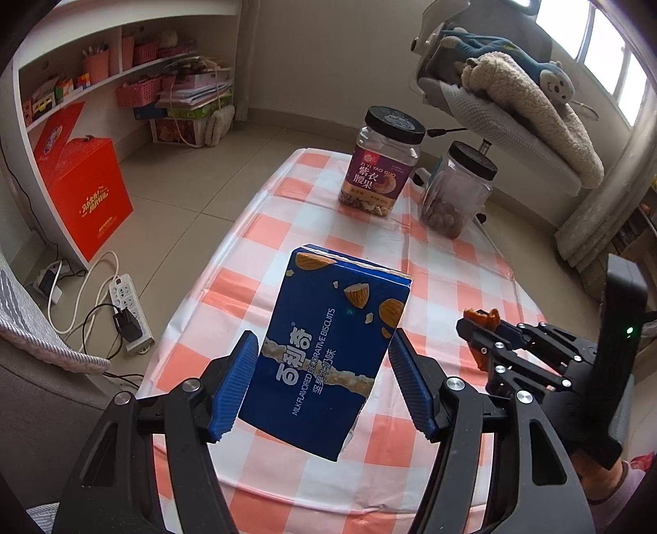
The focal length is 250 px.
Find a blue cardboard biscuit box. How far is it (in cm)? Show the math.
Pixel: (328, 353)
Opposite edges: (266, 332), (379, 371)
Span in the image = √((379 − 266)² + (371 − 332)²) = 120 px
True span ≈ 5.2 cm
Distance = focal length × true span / span in the image = 250 × 5.2 / 120 = 10.8 cm
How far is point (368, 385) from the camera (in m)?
0.099
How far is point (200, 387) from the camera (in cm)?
7.2
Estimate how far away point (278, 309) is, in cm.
11.0
